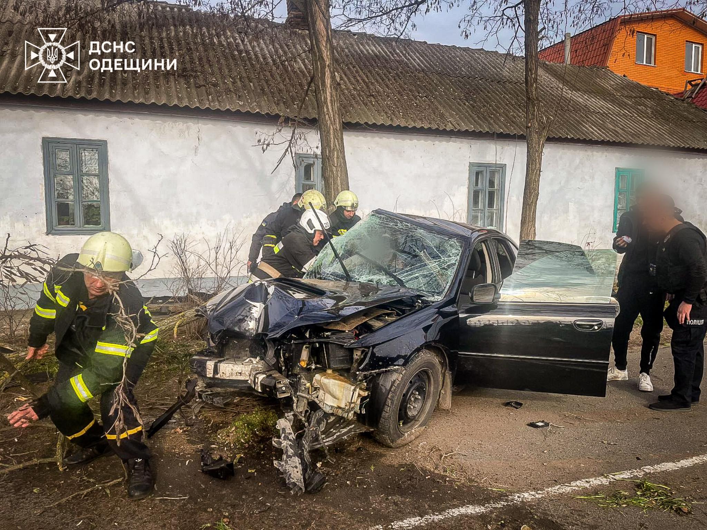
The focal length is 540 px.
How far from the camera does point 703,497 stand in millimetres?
3310

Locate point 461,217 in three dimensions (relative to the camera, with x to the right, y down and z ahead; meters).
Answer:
(2.41, -1.06, 12.19)

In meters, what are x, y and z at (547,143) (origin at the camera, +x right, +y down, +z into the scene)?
(4.50, -2.83, 12.63)

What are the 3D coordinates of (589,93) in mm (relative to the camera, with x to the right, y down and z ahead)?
(6805, -4949, 15670)

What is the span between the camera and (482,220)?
12.6 metres

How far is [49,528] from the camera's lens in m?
2.89

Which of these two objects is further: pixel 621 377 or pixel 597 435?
pixel 621 377

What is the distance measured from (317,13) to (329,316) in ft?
17.2

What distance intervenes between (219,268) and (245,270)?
2.41 feet

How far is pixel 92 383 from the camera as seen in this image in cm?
321

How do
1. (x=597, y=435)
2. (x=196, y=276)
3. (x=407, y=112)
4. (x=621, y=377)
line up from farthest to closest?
(x=407, y=112), (x=196, y=276), (x=621, y=377), (x=597, y=435)

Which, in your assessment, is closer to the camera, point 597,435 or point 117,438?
point 117,438

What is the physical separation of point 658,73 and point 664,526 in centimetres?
2511

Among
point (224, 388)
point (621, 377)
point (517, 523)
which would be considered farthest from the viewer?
point (621, 377)

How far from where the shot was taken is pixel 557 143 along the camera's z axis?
41.7 ft

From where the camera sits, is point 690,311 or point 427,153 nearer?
point 690,311

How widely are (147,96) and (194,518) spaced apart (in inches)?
319

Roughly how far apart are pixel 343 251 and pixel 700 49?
26846 millimetres

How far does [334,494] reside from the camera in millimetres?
3293

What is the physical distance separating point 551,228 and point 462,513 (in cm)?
1112

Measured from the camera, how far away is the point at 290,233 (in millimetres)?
5696

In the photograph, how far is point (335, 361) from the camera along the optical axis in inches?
146

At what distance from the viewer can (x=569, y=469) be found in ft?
12.1
